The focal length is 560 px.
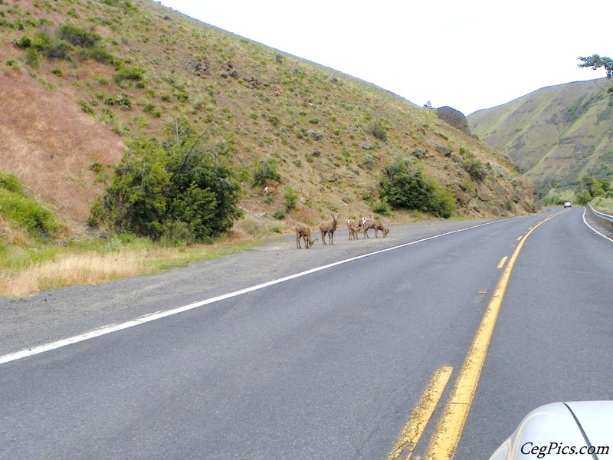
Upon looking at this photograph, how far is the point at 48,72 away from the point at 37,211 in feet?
71.4

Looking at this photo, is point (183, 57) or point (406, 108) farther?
point (406, 108)

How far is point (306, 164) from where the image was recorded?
43.6 m

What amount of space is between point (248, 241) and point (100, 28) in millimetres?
33665

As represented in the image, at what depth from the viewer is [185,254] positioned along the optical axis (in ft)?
58.6

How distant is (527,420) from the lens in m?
2.32

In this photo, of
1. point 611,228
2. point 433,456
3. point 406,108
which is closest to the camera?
point 433,456

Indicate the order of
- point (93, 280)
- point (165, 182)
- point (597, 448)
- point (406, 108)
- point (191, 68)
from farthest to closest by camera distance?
point (406, 108), point (191, 68), point (165, 182), point (93, 280), point (597, 448)

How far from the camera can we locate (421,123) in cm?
6862

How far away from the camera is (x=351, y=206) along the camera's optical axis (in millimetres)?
41344

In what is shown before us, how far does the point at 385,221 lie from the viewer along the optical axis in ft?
139

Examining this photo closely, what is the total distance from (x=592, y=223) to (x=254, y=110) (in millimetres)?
27676

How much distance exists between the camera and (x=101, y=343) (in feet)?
21.8

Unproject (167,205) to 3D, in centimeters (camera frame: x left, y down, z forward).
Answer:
(559, -97, 2247)

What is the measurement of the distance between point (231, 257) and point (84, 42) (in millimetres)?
33218

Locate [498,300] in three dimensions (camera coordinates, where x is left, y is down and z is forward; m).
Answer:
(-3.38, 1.23, 9.84)

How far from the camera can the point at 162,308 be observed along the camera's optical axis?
872cm

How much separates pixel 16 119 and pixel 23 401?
26.4 meters

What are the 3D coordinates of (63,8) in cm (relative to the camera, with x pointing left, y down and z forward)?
(2091, -1913, 4822)

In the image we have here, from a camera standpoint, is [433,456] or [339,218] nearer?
[433,456]

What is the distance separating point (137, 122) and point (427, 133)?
128ft

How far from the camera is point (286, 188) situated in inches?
1469

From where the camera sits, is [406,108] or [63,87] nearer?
[63,87]
